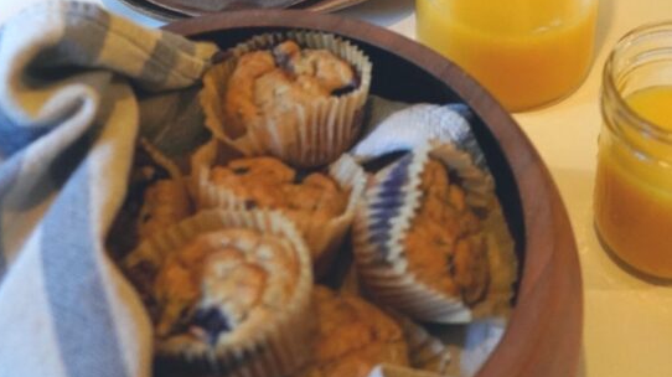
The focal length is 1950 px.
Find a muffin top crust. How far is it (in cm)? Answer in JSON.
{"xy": [223, 288], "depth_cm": 73.6}
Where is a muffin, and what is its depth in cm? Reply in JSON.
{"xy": [227, 304], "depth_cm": 72.9}
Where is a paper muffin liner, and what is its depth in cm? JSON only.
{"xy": [233, 349], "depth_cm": 71.5}
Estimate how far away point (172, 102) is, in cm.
83.8
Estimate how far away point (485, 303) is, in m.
0.765
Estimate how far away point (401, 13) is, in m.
1.054
